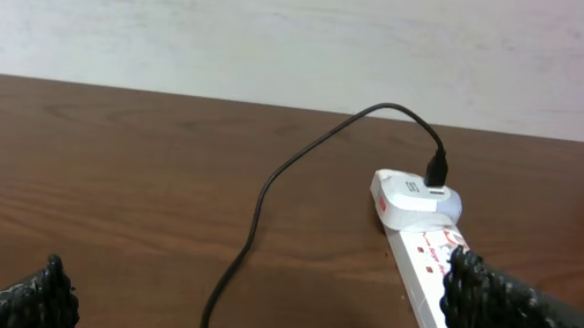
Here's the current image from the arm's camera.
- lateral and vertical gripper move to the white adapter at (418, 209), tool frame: Right by 14.4 cm, then down by 10.3 cm
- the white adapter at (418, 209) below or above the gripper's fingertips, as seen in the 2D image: Above
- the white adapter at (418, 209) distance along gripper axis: 20.9 cm
